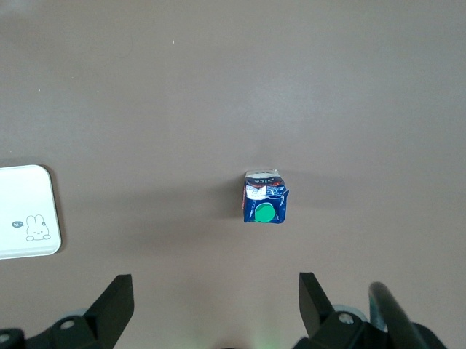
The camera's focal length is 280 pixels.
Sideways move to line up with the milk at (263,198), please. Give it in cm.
Right 6.1 centimeters
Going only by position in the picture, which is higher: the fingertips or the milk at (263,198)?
The milk at (263,198)
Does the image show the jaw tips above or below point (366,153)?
Below
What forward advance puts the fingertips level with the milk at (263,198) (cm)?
29.5 centimeters
